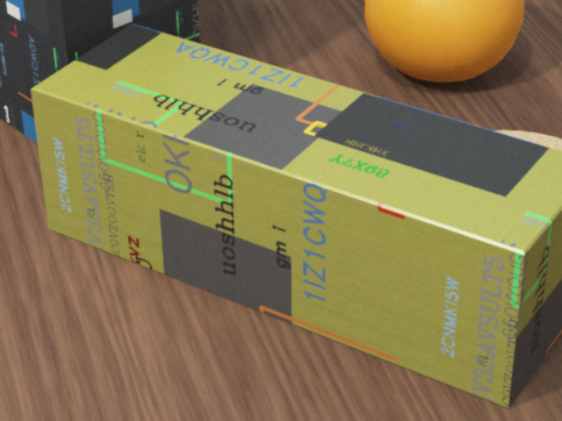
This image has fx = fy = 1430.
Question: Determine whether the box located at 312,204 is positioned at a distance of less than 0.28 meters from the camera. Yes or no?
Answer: no

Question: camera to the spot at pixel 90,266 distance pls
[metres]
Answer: 0.576

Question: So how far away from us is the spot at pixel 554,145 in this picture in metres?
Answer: 0.641

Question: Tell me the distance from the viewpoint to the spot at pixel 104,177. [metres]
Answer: 0.561

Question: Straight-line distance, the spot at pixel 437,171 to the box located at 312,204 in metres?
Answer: 0.046

